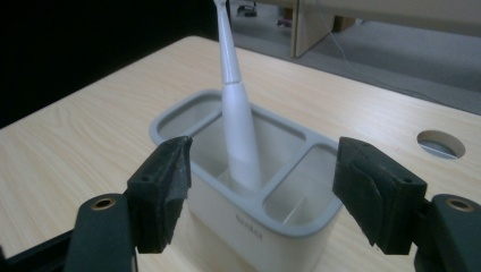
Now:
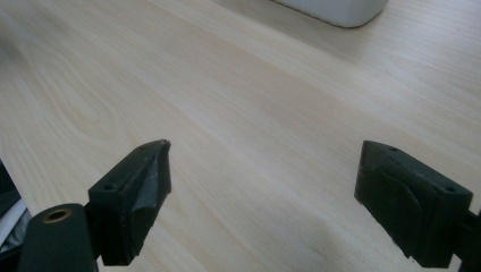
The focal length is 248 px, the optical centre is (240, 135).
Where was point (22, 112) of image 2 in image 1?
out of view
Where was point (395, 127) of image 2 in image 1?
out of view
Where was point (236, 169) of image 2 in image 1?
out of view
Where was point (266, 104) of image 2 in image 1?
out of view
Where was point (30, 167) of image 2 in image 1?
out of view
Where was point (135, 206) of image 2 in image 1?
on the gripper
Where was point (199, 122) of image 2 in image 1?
out of view
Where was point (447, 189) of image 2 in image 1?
on the gripper
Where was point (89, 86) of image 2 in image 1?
out of view
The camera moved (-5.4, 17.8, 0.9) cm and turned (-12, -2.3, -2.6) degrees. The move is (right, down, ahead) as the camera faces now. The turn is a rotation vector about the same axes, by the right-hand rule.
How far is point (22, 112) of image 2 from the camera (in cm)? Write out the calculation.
Same point in image 1: out of view, so can't triangulate
Depth ≈ 19.7 cm
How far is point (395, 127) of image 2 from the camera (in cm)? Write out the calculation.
Same point in image 1: out of view, so can't triangulate
Depth ≈ 16.1 cm
